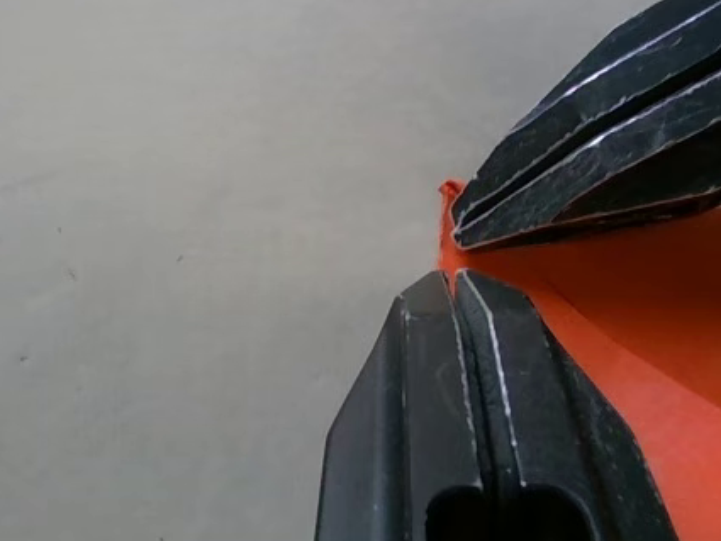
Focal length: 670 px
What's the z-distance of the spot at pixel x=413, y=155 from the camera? 4.8 in
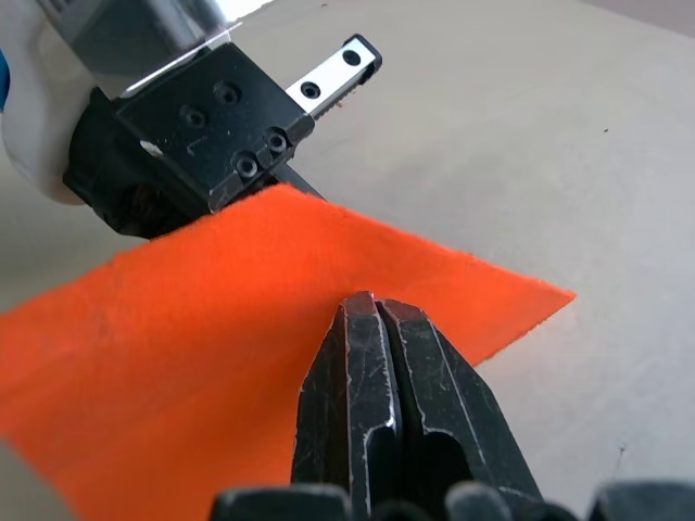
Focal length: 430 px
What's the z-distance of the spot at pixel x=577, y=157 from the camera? 7.3 in
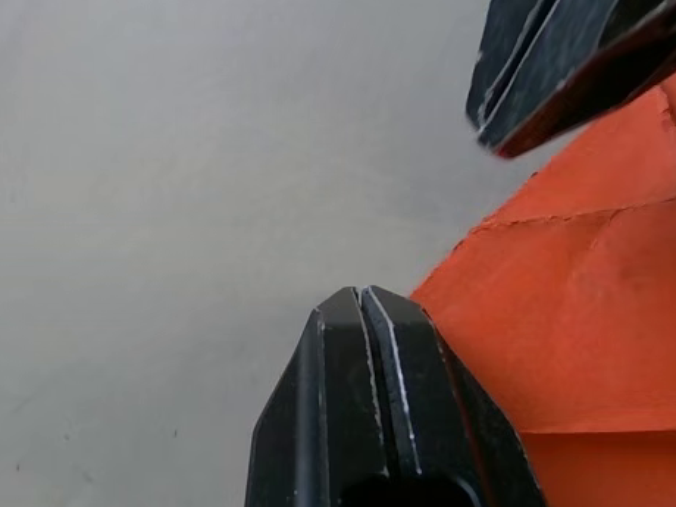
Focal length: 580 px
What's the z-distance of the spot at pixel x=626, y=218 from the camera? 3.9 in
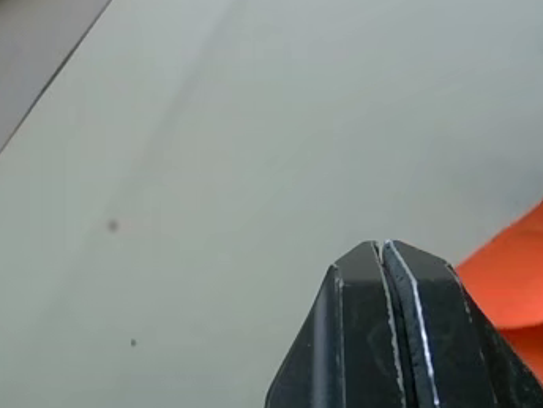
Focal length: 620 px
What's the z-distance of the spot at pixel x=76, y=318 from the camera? 8.3 in
